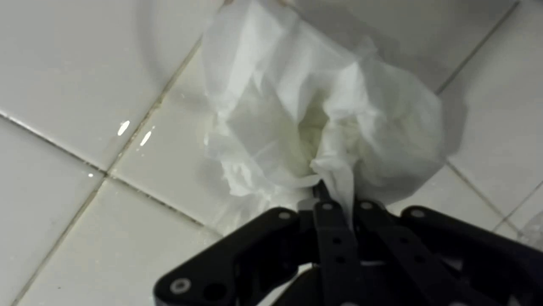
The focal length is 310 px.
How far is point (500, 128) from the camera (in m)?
0.187
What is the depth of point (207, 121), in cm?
15.0
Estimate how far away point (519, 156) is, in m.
0.197
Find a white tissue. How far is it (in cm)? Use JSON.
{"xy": [328, 117], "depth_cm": 14.5}
